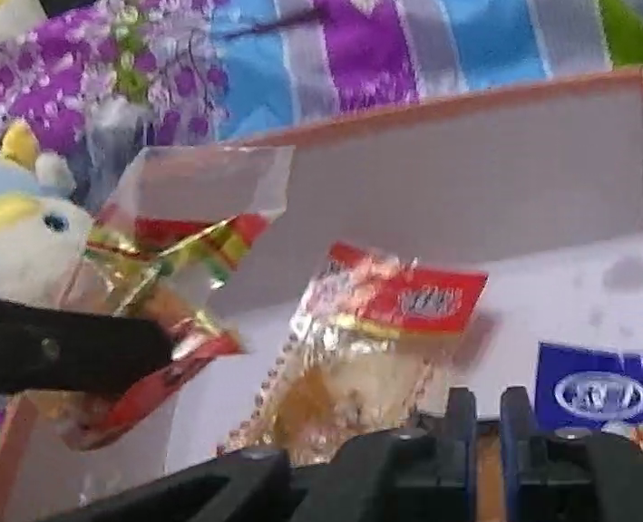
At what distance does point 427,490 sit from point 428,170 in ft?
1.00

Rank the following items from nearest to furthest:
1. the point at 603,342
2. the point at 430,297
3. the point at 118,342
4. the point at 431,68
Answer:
the point at 118,342 → the point at 603,342 → the point at 430,297 → the point at 431,68

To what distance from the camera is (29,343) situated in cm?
11.8

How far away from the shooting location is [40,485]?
0.25m

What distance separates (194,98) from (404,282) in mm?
323

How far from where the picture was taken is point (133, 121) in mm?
561

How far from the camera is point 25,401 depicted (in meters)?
0.26

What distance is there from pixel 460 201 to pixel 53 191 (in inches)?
12.19

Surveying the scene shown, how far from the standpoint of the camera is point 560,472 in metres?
0.09

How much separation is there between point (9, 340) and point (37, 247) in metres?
0.31

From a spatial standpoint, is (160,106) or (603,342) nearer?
(603,342)

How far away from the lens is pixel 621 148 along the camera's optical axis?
1.174 ft

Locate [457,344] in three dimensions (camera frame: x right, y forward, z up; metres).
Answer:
(0.071, 0.348, -0.044)

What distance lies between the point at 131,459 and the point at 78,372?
219 millimetres

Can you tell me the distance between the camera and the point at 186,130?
0.61m

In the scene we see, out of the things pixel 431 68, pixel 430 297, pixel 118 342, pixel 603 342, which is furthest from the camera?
pixel 431 68

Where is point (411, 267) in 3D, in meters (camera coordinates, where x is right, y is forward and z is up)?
(0.053, 0.394, -0.004)

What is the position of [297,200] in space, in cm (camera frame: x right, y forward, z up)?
(-1.4, 39.5, 3.5)

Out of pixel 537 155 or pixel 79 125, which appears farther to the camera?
pixel 79 125

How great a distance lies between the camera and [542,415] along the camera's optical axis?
0.23 m

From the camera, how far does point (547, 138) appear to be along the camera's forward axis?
0.36 meters

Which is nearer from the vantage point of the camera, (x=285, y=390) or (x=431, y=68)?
(x=285, y=390)

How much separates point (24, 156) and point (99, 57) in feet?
0.51
